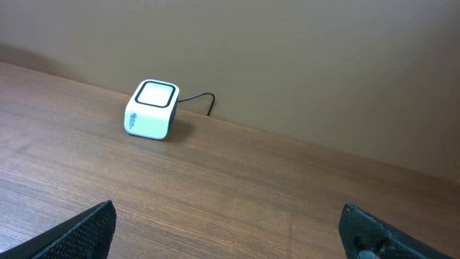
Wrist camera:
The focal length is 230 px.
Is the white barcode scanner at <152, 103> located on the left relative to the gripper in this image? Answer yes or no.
Yes.
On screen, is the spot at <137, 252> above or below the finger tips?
Below.
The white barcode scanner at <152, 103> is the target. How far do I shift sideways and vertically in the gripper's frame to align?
0.155 m left, 0.079 m down.
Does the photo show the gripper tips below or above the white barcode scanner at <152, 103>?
Below.
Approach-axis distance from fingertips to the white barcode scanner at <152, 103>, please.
0.377 m.
